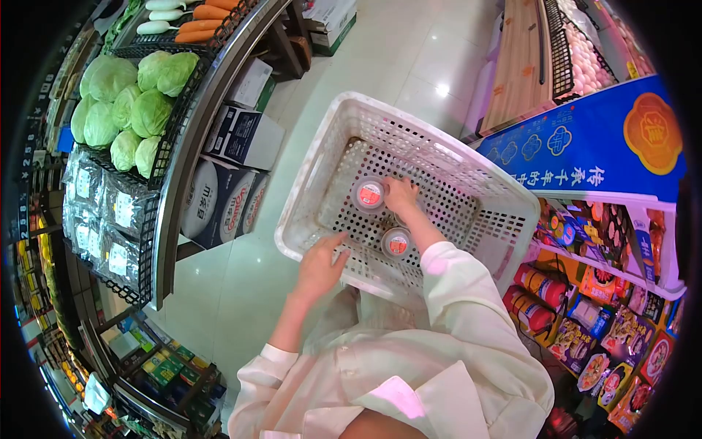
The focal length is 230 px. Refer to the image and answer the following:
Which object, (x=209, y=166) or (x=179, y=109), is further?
(x=209, y=166)

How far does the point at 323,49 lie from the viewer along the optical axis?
1.04 meters

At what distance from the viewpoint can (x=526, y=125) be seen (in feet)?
1.76

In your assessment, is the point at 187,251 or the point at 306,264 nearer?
the point at 306,264

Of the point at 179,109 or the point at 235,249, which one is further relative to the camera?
the point at 235,249

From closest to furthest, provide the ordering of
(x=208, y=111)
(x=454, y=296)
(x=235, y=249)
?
(x=454, y=296), (x=208, y=111), (x=235, y=249)

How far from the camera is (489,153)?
0.78 m

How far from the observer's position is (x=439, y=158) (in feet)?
1.77

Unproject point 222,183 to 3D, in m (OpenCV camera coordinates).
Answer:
(-0.512, -0.184, 0.785)

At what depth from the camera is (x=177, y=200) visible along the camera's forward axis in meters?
0.52

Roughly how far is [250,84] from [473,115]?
1.20 m

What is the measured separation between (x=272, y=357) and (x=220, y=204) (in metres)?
0.72

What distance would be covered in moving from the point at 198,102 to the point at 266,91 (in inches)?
31.41

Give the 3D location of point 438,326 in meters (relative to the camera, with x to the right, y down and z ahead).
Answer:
(0.141, 0.156, 0.318)

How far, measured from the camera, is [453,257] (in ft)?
1.18

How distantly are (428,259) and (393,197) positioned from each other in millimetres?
171

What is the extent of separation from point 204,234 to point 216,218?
9.5cm

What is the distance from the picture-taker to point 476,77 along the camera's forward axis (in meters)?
1.09

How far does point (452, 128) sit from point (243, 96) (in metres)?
1.20

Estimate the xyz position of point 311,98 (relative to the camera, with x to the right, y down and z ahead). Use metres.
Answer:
(-0.233, -0.774, 1.153)

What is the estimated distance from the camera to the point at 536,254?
1065mm

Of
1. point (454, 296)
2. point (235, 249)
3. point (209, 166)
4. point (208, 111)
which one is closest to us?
point (454, 296)

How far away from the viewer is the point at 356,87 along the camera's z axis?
110.5cm
